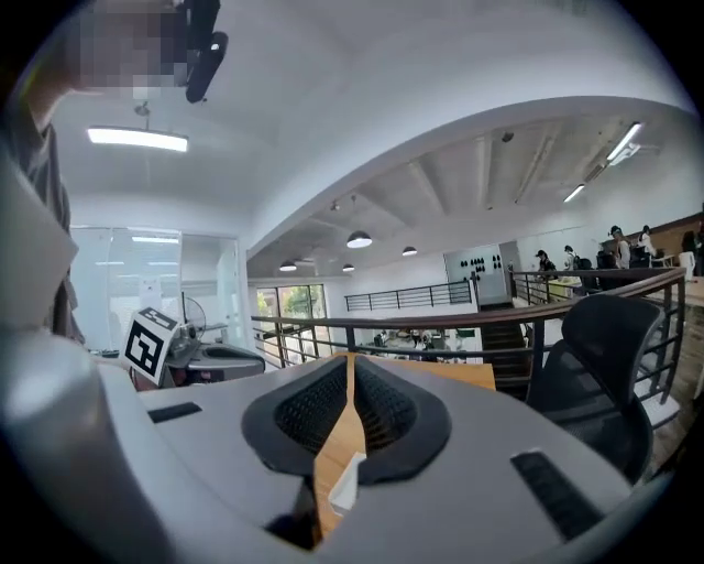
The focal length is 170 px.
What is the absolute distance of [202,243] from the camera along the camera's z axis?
210.1cm

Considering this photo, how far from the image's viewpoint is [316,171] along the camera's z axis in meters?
1.42

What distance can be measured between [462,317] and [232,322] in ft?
10.54

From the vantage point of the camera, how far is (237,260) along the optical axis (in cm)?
233.1

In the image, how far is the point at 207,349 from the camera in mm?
186

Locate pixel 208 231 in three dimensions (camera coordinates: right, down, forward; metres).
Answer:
(-2.214, -0.690, 2.010)

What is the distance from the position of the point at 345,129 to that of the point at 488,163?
330.8 cm

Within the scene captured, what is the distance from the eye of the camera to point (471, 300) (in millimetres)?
4830

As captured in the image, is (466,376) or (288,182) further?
(288,182)

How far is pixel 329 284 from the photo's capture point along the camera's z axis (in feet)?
23.45

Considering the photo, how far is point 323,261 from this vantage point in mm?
6121

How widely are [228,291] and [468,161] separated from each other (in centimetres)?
528.2

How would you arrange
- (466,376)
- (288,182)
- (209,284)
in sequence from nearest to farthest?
(466,376) < (288,182) < (209,284)

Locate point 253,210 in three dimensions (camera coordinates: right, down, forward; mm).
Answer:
(-1728, -1141, 2502)

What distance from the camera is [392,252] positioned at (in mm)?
6089

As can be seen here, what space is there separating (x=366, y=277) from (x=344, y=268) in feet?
3.52

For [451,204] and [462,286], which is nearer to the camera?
[451,204]

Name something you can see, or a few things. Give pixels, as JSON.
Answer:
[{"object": "box", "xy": [343, 490]}]
